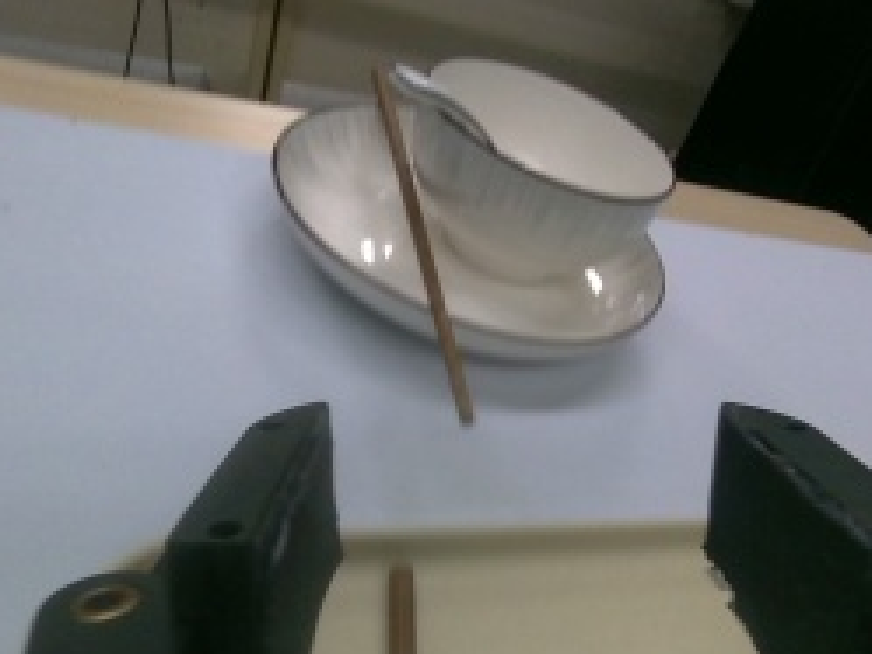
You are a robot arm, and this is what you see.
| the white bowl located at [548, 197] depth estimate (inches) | 11.2 |
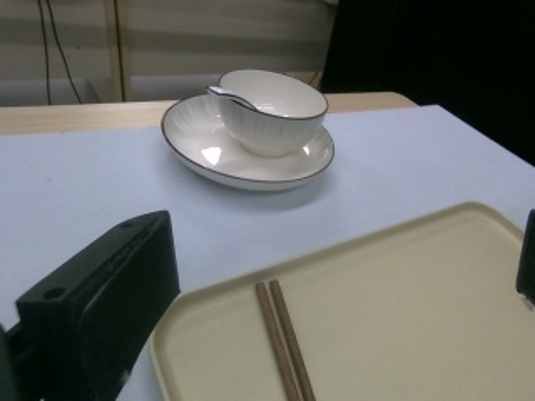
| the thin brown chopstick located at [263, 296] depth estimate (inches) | 10.2 |
